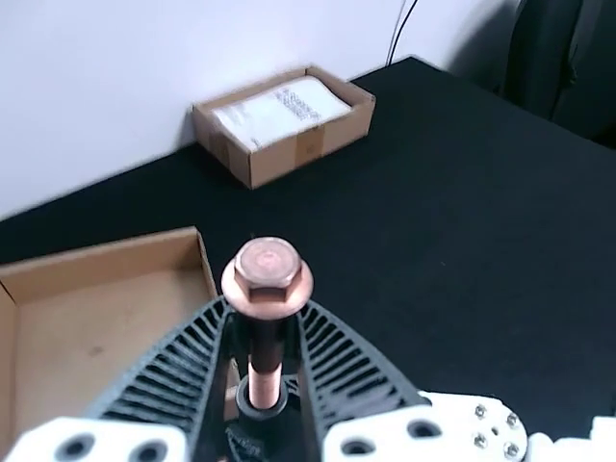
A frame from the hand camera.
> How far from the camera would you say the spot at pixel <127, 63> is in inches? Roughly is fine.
~16 inches
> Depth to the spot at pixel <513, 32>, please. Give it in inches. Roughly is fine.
~32 inches
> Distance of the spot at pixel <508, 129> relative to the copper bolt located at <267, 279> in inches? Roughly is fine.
~24 inches
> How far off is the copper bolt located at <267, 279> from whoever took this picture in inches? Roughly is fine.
~4 inches
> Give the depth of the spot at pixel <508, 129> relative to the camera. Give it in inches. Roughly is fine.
~24 inches
